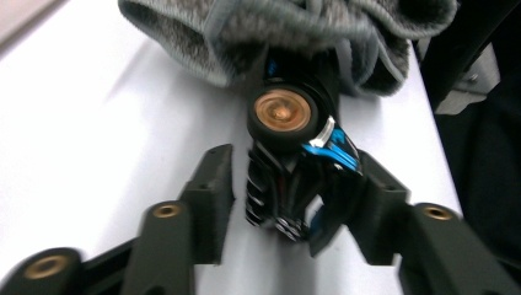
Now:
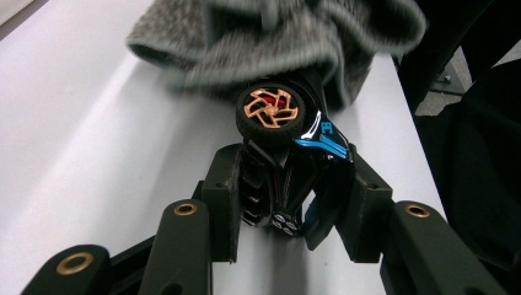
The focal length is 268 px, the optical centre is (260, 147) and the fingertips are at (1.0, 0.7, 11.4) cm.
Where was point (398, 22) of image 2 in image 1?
[426, 6]
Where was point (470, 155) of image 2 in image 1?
[491, 155]
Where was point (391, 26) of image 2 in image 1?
[417, 13]
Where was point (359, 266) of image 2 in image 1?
[374, 268]
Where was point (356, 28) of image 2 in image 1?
[386, 17]
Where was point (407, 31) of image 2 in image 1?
[435, 15]
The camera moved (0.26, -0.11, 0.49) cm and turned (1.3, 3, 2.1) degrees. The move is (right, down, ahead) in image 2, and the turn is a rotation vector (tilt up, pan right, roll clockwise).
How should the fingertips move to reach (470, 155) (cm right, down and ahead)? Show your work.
In image 1: (491, 155)
Lens distortion: small
Without the rotation = (491, 155) rotated by (-1.3, -3, -2.1) degrees = (468, 153)
Disparity in x = 468 − 470 = -2 px, too small to triangulate
Depth by eye ≈ 25.2 cm
Right of the camera ≈ 20.0 cm
Down from the camera ≈ 0.7 cm
From the fingertips = (right, down, depth) − fingertips = (20.0, 0.7, 25.2) − (1.0, 0.7, 11.4) = (19.0, 0.0, 13.8) cm
Between the fingers? no
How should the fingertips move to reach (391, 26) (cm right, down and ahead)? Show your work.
In image 1: (417, 13)
Lens distortion: small
Without the rotation = (417, 13) rotated by (-1.3, -3, -2.1) degrees = (392, 19)
Disparity in y = 19 − 26 = -7 px, too small to triangulate
Depth by eye ≈ 13.1 cm
Right of the camera = (x − centre x) × depth ÷ focal length = (391 − 260) × 13.1 ÷ 268 = 6.4 cm
Down from the camera = (y − centre y) × depth ÷ focal length = (26 − 147) × 13.1 ÷ 268 = -5.9 cm
From the fingertips = (right, down, depth) − fingertips = (6.4, -5.9, 13.1) − (1.0, 0.7, 11.4) = (5.4, -6.6, 1.7) cm
Between the fingers? no
